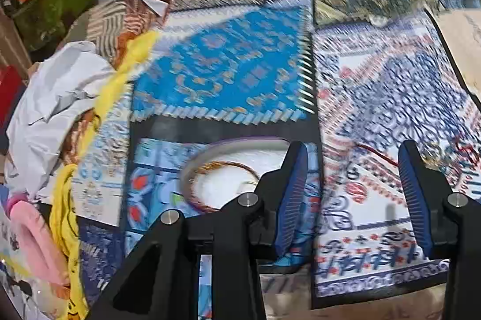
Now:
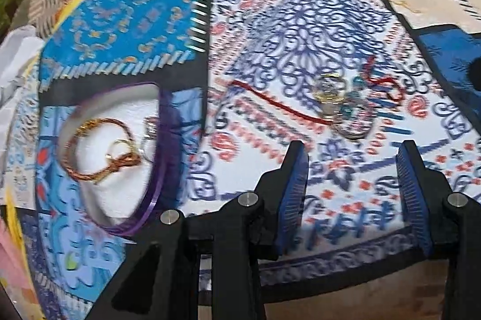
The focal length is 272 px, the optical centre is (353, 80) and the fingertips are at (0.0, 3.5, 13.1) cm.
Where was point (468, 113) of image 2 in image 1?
out of view
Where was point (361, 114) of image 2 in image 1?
[451, 171]
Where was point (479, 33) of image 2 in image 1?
out of view
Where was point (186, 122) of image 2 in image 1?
[304, 170]
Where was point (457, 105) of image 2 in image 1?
out of view
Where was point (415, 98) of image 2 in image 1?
out of view
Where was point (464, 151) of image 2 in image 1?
out of view
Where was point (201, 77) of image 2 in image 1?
[315, 135]
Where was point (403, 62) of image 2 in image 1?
[478, 134]
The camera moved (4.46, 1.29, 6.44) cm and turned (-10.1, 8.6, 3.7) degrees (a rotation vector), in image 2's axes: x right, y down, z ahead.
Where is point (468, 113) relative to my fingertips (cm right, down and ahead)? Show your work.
Same point in image 1: out of view, so can't triangulate
Depth by eye ≈ 14.5 cm
Right of the camera ≈ 6.6 cm
Down from the camera ≈ 1.9 cm
From the fingertips = (right, down, depth) − fingertips = (6.6, 1.9, 14.5) − (0.0, 3.5, 13.1) = (6.6, -1.6, 1.4) cm
Would closing now pinch that exact spot? no
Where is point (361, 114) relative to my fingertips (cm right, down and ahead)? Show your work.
Same point in image 1: (451, 171)
Lens distortion: too large to triangulate
Depth by eye ≈ 14.6 cm
Right of the camera = (x − centre x) × depth ÷ focal length = (361 − 353) × 14.6 ÷ 272 = 0.4 cm
Down from the camera = (y − centre y) × depth ÷ focal length = (114 − 80) × 14.6 ÷ 272 = 1.8 cm
From the fingertips = (right, down, depth) − fingertips = (0.4, 1.8, 14.6) − (0.0, 3.5, 13.1) = (0.4, -1.7, 1.5) cm
Would closing now pinch that exact spot? no
